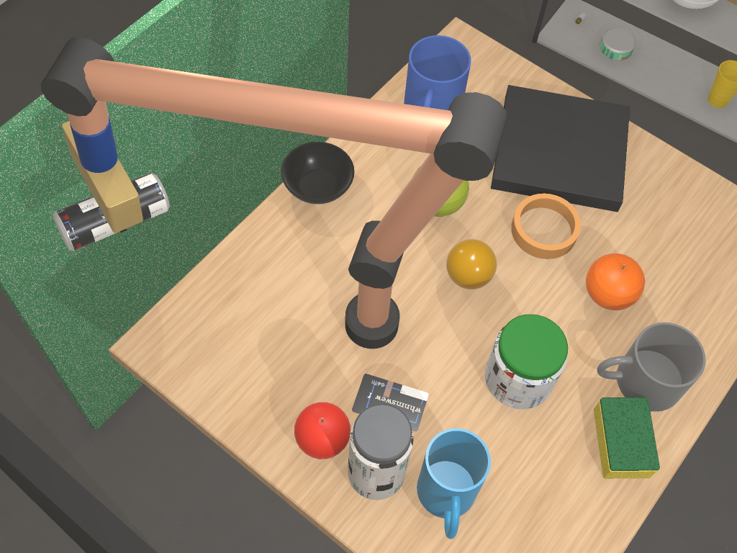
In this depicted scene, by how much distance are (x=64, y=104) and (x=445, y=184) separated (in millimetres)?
393

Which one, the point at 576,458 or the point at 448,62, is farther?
the point at 448,62

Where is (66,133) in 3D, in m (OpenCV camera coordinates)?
(-0.349, -0.165, 1.073)

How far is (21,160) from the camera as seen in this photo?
1.194 metres

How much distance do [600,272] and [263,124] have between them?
1.742 feet

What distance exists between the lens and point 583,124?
1357 mm

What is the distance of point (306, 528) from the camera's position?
176.9 cm

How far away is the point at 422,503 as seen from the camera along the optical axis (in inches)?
43.24

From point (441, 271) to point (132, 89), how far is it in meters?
0.518

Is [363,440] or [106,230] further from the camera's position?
[106,230]

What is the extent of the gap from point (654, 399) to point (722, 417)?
0.870m

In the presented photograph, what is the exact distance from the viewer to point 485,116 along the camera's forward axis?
0.809 meters

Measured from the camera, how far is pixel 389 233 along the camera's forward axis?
0.974 meters

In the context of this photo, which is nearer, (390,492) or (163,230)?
(390,492)

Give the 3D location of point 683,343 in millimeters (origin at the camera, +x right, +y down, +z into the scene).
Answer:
(394, 84, 1160)

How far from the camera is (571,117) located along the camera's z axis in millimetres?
1363

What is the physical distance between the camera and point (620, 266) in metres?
1.193
